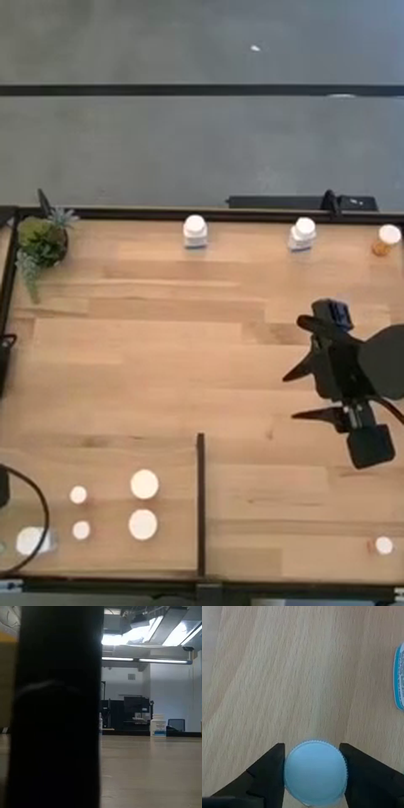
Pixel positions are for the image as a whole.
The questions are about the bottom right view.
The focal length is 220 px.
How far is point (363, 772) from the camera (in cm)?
7.3
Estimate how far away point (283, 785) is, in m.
0.09
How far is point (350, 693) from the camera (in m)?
0.16
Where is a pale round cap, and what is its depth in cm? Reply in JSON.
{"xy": [315, 773], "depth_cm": 8.9}
